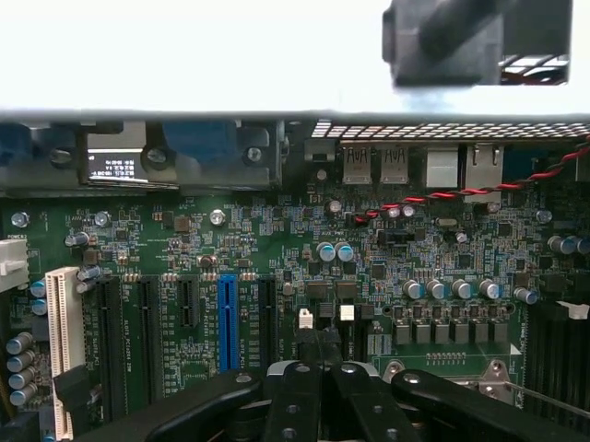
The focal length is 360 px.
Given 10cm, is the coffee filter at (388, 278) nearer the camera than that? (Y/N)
Not visible.
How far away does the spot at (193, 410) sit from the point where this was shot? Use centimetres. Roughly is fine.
8cm.
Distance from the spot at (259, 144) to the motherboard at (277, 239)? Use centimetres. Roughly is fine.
11cm.
